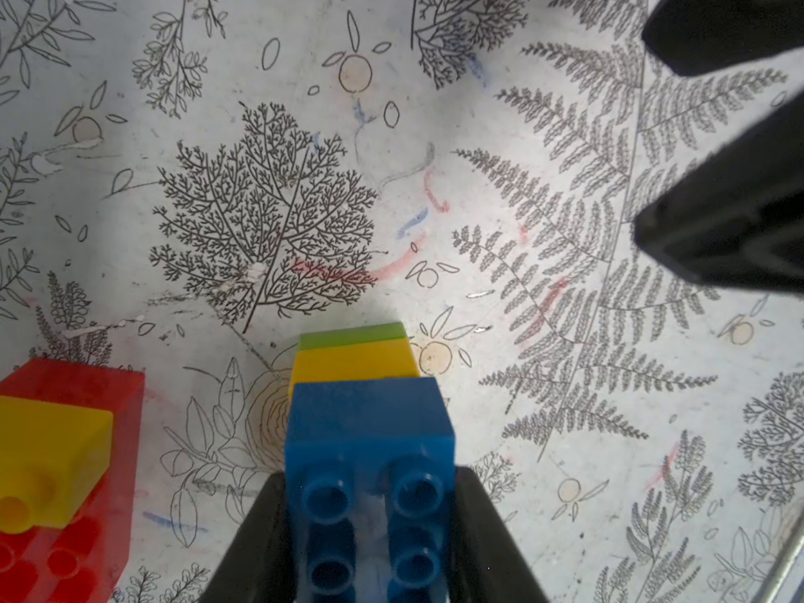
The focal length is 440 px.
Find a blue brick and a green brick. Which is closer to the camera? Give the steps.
Blue brick: at (372, 439), depth ≈ 7.8 cm
Green brick: at (381, 332), depth ≈ 12.7 cm
Depths: 7.8 < 12.7
Closer to the camera: blue brick
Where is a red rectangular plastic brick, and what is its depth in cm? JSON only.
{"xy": [50, 573], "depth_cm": 11.8}
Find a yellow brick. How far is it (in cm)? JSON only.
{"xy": [11, 463], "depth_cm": 9.1}
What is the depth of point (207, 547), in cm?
14.2
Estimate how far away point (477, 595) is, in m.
0.07
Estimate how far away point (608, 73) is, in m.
0.12
